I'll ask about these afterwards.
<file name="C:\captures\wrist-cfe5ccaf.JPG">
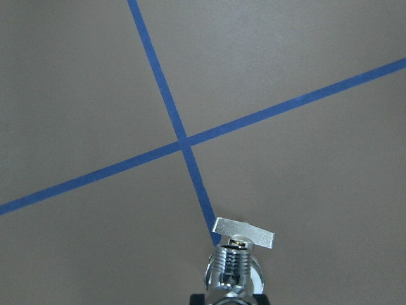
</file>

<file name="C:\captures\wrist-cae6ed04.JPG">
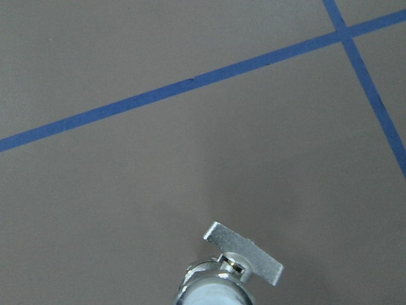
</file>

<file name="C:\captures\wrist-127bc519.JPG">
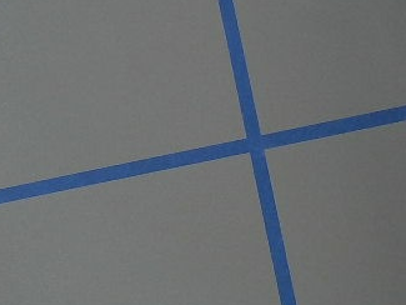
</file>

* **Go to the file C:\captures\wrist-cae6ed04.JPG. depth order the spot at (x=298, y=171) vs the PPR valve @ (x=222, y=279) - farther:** spot at (x=298, y=171)
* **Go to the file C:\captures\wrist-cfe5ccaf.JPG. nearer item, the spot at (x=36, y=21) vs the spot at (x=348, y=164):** spot at (x=348, y=164)
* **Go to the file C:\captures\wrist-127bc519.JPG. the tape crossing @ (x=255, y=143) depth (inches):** 15.9
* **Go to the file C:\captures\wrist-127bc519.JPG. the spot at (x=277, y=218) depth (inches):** 15.8
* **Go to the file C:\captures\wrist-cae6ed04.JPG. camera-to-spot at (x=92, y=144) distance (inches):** 9.4
